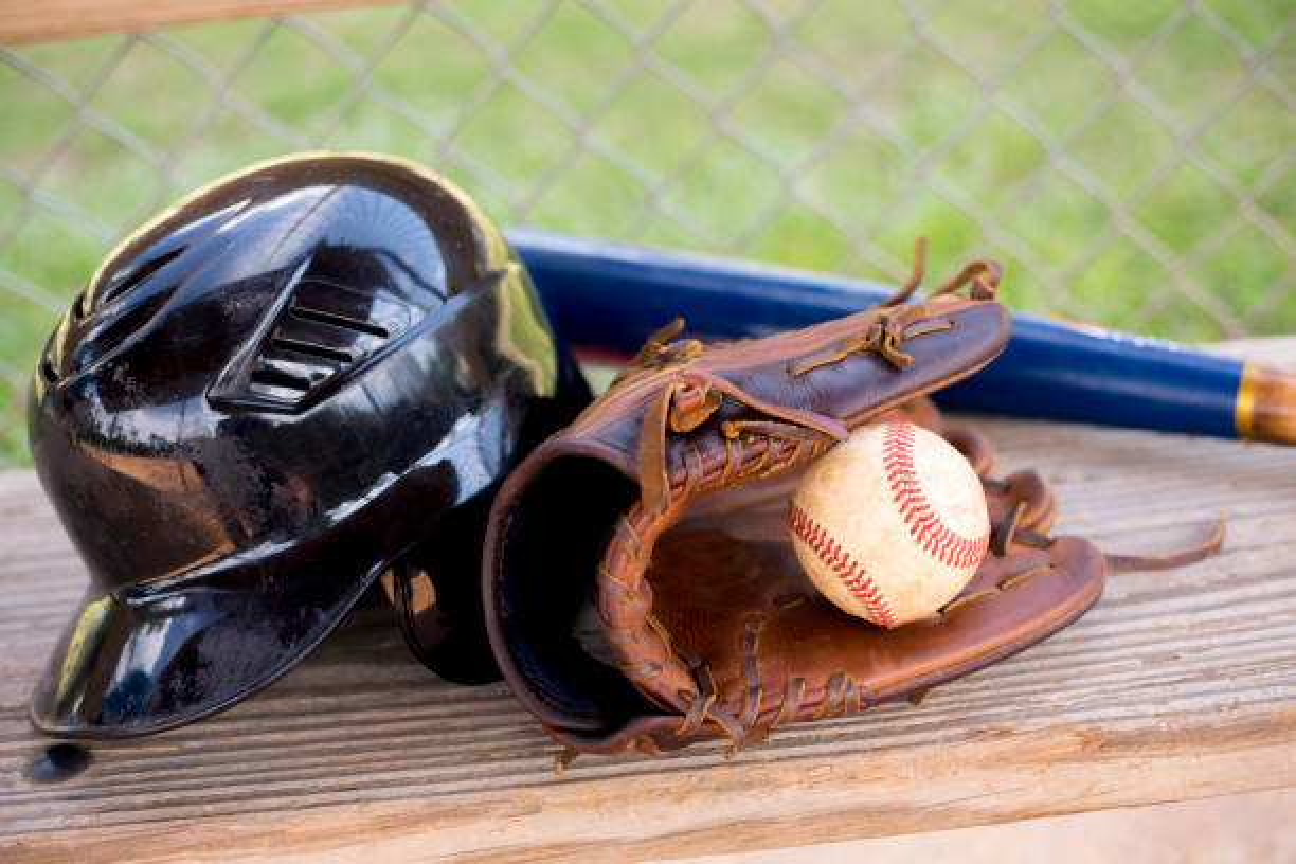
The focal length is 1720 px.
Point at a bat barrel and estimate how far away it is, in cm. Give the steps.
Pixel: (1011, 384)
Endpoints: (522, 257), (1290, 409)
Apparent size = √((1290 - 522)² + (409 - 257)²) = 783 px
Physical size ≈ 37.4 cm
Distance from the camera = focal length · physical size / apparent size = 1720 · 37.4 / 783 = 82.2 cm
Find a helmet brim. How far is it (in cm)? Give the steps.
Pixel: (181, 649)
Endpoints: (32, 699), (380, 568)
Apparent size = √((380 - 32)² + (699 - 568)²) = 372 px
Physical size ≈ 14.1 cm
Distance from the camera = focal length · physical size / apparent size = 1720 · 14.1 / 372 = 65.2 cm
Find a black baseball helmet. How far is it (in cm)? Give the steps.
Pixel: (284, 435)
Endpoints: (51, 731), (466, 198)
Apparent size = √((466 - 51)² + (731 - 198)²) = 676 px
Physical size ≈ 25.6 cm
Distance from the camera = focal length · physical size / apparent size = 1720 · 25.6 / 676 = 65.1 cm
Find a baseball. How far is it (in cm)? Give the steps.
Pixel: (890, 524)
Endpoints: (858, 617), (922, 428)
Apparent size = √((922 - 858)² + (617 - 428)²) = 200 px
Physical size ≈ 7.3 cm
Distance from the camera = focal length · physical size / apparent size = 1720 · 7.3 / 200 = 62.8 cm
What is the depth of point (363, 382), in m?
0.645
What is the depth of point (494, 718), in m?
0.669
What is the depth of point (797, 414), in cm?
61.2
